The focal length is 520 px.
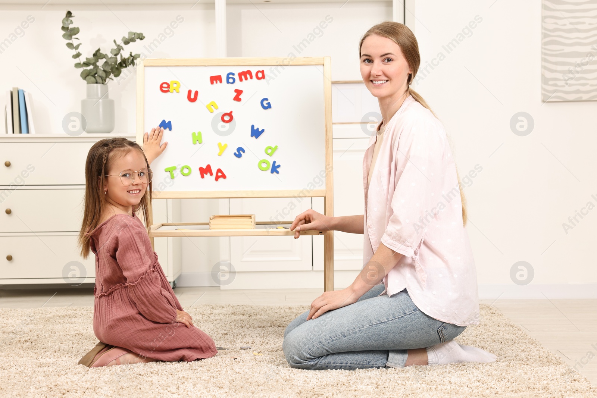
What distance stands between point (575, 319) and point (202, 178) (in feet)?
5.24

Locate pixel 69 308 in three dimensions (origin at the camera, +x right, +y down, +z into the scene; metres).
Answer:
(-1.01, 0.48, 2.30)

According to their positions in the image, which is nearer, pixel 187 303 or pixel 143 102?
pixel 143 102

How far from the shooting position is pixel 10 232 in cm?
257

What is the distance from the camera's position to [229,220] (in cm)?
176

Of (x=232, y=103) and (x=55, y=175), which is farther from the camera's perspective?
(x=55, y=175)

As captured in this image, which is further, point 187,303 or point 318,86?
point 187,303

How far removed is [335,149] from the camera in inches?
112

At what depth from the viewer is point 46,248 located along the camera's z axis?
2588mm

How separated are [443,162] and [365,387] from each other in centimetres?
60

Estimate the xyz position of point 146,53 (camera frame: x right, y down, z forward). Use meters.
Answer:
(-0.87, -0.83, 2.97)

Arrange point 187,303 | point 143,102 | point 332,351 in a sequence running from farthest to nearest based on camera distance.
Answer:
point 187,303 → point 143,102 → point 332,351

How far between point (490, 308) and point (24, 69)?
9.09 ft

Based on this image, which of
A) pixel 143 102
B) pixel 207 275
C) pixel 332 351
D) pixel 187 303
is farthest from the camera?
pixel 207 275

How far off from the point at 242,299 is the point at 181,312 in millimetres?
1076

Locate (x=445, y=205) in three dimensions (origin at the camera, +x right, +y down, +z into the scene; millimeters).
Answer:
(386, 17, 1363)

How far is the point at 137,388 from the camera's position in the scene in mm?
1270

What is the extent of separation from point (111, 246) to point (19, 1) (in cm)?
224

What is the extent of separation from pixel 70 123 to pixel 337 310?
2235 millimetres

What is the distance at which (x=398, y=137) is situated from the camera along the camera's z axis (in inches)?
54.1

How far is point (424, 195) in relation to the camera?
1318 mm

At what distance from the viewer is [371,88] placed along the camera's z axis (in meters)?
1.45

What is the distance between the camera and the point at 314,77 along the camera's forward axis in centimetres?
182
